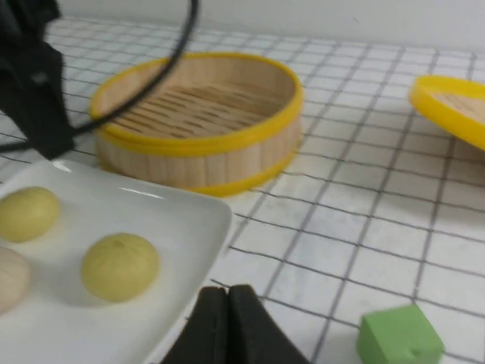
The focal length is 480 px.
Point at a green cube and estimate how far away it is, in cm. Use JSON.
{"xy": [400, 346], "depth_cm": 26.6}
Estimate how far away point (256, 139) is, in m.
0.425
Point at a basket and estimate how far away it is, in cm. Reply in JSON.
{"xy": [204, 141], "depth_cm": 40.9}
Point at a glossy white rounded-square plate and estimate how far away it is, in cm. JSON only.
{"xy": [66, 337], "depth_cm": 32.2}
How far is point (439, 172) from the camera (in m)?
0.455
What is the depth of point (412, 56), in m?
0.686
